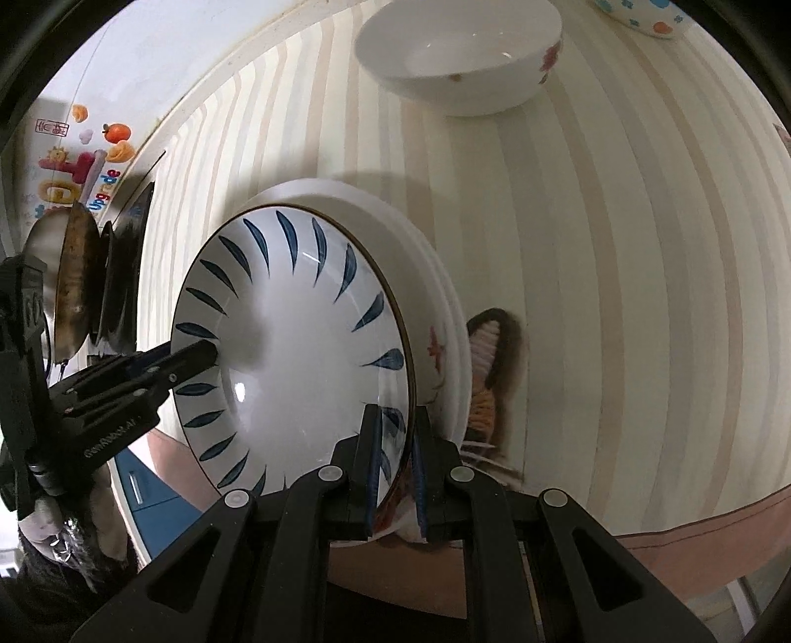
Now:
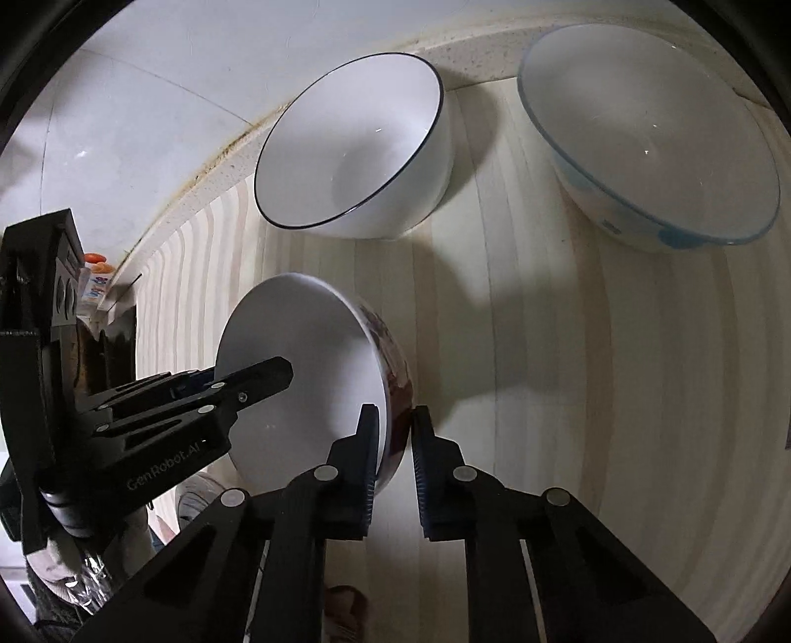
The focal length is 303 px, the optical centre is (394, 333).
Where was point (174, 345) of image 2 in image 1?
[223, 150]
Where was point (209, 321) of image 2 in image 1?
[290, 93]
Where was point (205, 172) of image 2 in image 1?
[296, 8]
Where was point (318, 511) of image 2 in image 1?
on the gripper
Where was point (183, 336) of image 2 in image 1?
[242, 130]
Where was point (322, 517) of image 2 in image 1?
on the gripper
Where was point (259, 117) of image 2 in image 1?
out of view
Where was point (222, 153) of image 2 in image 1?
out of view
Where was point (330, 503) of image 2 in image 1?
on the gripper
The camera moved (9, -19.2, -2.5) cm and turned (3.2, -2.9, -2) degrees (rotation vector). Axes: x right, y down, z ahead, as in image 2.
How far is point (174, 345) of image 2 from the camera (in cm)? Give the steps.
In image 1: (223, 150)
Lens distortion: too large to triangulate
Depth by eye ≈ 27.1 cm
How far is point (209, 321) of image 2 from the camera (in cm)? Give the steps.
In image 1: (290, 93)
Lens distortion: too large to triangulate
Depth by eye ≈ 23.2 cm
